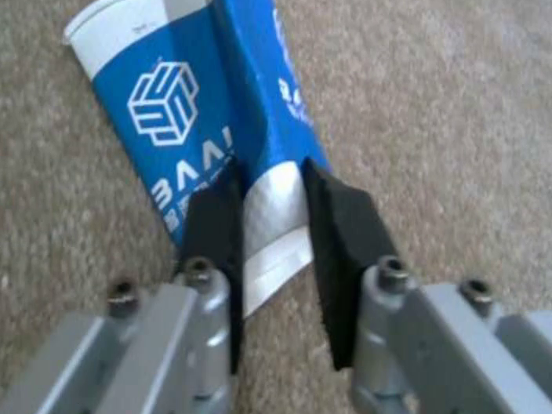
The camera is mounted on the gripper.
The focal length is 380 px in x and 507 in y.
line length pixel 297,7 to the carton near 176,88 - 14.2 centimeters.
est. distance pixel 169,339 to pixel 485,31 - 41.8 centimeters.
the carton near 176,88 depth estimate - 13.7 centimeters.
